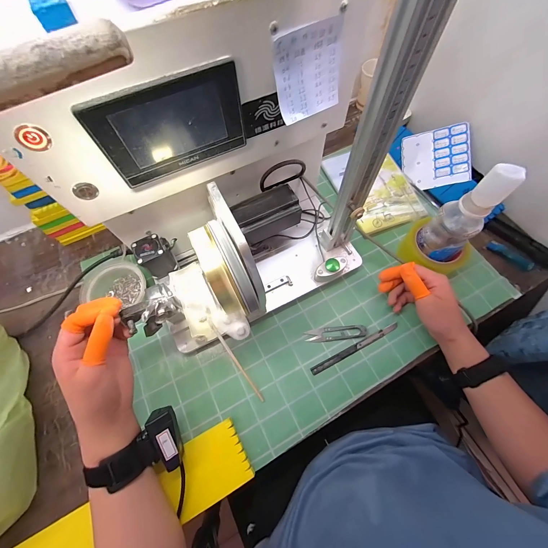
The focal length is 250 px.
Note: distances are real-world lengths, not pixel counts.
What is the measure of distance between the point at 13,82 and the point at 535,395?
2.804 ft

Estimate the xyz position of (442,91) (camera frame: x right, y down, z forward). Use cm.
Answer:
(35.4, -38.2, 53.3)

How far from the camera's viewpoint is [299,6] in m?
0.212

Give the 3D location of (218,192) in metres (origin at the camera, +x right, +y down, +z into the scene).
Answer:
(-0.063, -0.092, 0.289)

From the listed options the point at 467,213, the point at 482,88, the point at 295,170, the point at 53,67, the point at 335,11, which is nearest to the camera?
the point at 53,67

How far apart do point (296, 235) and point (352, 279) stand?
0.132 meters

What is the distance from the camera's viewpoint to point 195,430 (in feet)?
1.230

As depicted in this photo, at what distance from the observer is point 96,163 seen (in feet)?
0.780

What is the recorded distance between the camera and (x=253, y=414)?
0.383 m

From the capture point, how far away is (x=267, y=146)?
1.032 feet

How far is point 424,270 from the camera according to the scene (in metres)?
0.388

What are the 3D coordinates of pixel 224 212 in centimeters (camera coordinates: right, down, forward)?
(-5.4, -6.8, 28.0)

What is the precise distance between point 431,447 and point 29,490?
1.895ft

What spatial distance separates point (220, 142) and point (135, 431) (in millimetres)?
359

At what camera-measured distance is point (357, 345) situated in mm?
416

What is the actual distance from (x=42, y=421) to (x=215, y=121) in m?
0.491

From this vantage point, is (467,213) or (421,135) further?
(421,135)

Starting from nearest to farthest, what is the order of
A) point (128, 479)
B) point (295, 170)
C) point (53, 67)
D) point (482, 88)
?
point (53, 67), point (128, 479), point (295, 170), point (482, 88)

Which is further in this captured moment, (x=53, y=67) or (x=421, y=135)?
(x=421, y=135)

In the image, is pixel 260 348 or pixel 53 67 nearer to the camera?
pixel 53 67

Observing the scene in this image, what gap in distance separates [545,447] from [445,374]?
0.397 ft

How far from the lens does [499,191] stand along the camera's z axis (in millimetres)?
313

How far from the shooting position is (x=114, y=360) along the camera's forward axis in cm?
30.8
